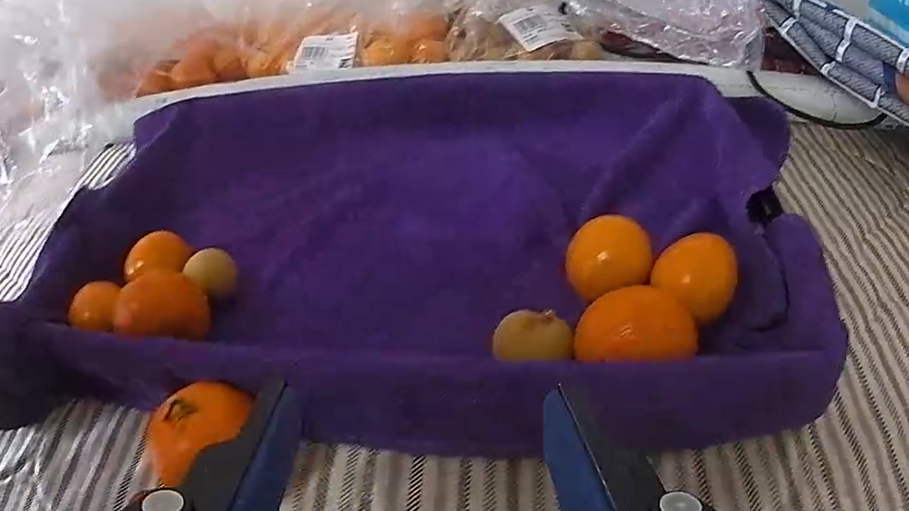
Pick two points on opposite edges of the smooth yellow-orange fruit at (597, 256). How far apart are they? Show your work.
True size ≈ 3.3 cm
Edges: (565, 267), (649, 241)
Apparent size = √((649 − 565)² + (267 − 241)²) = 88 px
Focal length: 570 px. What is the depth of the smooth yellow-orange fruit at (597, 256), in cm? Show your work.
Distance from the camera = focal length × true size / apparent size = 570 × 3.3 / 88 = 21.4 cm
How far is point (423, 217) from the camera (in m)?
0.270
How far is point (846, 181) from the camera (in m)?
0.263
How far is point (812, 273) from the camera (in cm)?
17.4
